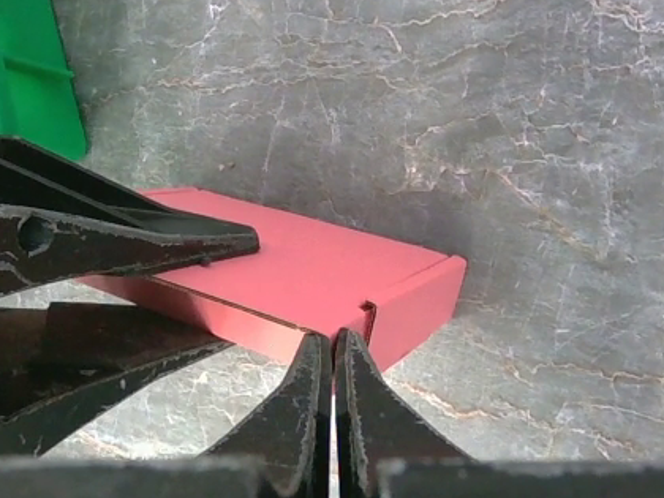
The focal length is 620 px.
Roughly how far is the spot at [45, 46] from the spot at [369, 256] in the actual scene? I get 20.5 cm.
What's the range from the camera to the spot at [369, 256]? It's about 19.9 cm away.
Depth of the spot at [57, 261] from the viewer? The spot at [57, 261] sits about 13.4 cm away.
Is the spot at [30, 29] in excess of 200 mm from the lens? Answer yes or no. yes
